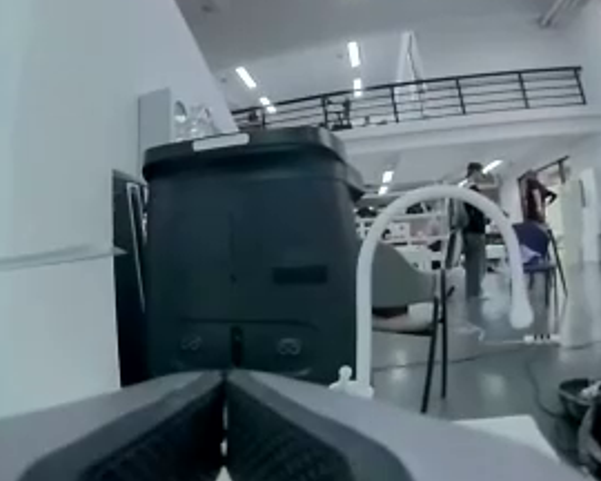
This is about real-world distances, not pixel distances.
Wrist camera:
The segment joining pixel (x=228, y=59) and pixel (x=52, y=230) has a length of 20.9 ft.
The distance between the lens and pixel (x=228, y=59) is 18.9 ft.
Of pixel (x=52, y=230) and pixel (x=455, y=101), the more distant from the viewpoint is pixel (x=455, y=101).
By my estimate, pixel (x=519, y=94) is 17.1 ft from the camera.
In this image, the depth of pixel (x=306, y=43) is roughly 18.2 ft.
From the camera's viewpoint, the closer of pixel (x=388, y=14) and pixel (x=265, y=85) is pixel (x=388, y=14).
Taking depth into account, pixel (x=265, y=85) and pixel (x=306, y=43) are 3.7 ft apart.
